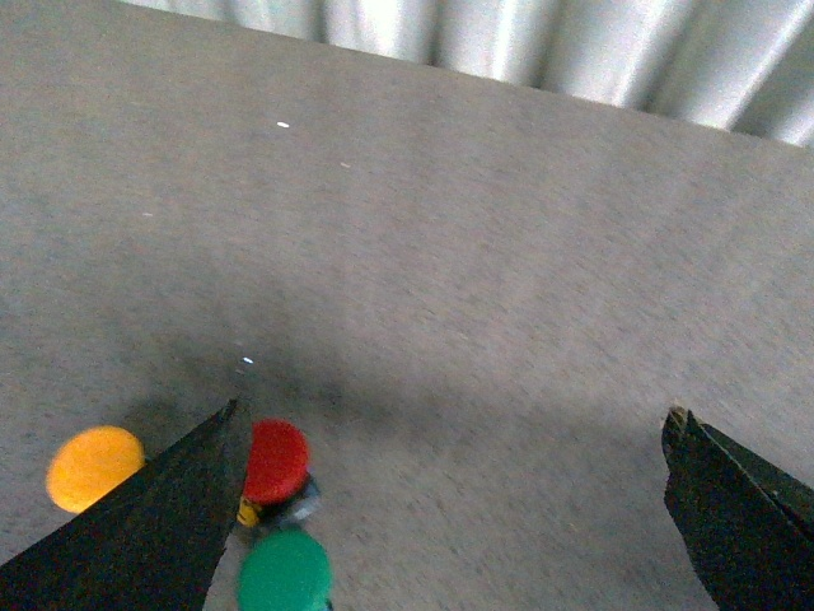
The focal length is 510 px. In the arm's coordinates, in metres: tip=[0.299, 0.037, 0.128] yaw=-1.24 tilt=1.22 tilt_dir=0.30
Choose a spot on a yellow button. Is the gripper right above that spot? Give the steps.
Yellow button: at (103, 455)
Spot straight below the gripper: (376, 598)
Offset right in the picture ≈ -0.126 m
Offset up in the picture ≈ 0.043 m
Picture right, in the arm's axes = (cos(yaw), sin(yaw)) = (cos(-1.24), sin(-1.24)) = (0.325, -0.946)
Picture up, in the arm's axes = (-sin(yaw), cos(yaw)) = (0.946, 0.325)
Move = offset right × picture right + offset up × picture up = -0.126 × (0.325, -0.946) + 0.043 × (0.946, 0.325) = (0.000, 0.133) m
Target = tip + move = (0.299, 0.037) + (0.000, 0.133) = (0.299, 0.170) m
Length of the move = √(0.000² + 0.133²) = 0.133 m
Lined up (within 0.02 m)? 0.133 ≥ 0.02, so no
